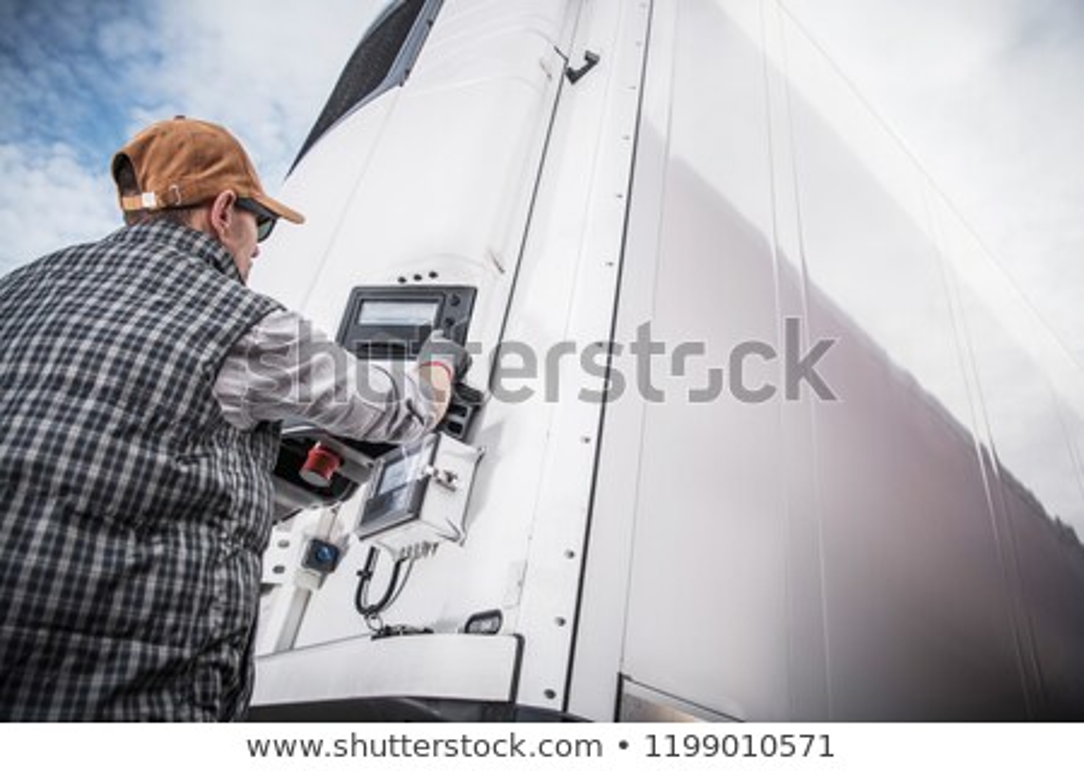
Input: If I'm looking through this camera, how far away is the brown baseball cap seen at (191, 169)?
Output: Approximately 0.944 metres
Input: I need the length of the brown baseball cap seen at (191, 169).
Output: Approximately 0.260 metres
